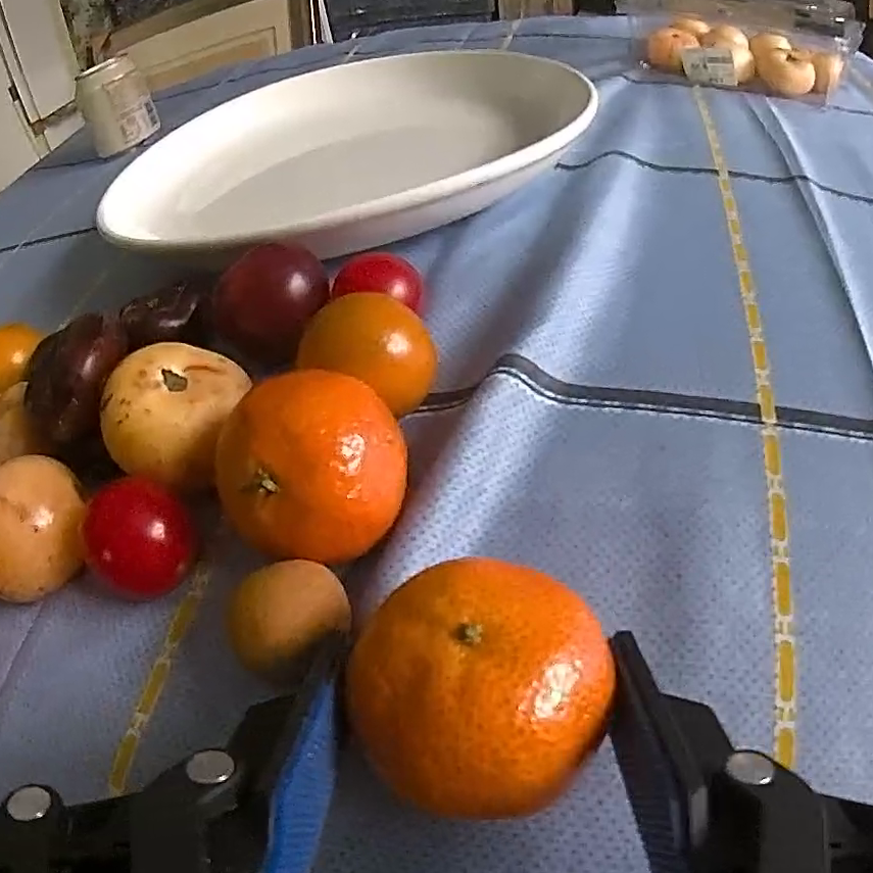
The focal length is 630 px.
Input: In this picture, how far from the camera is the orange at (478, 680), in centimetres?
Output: 9.4
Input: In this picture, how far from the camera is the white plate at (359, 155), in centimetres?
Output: 30.5
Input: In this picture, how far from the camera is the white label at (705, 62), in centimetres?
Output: 34.8
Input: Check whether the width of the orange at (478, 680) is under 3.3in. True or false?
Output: true
